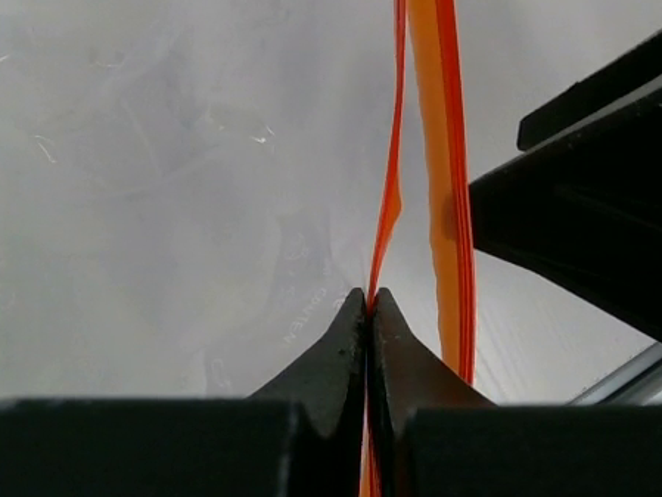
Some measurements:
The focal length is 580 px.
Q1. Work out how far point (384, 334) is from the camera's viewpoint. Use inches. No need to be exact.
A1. ~4 in

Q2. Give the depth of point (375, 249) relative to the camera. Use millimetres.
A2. ~334 mm

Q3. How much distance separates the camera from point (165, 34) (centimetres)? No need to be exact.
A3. ~32 cm

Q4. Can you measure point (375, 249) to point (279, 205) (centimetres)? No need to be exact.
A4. ~6 cm

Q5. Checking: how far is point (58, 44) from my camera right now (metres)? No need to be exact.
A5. ~0.31 m

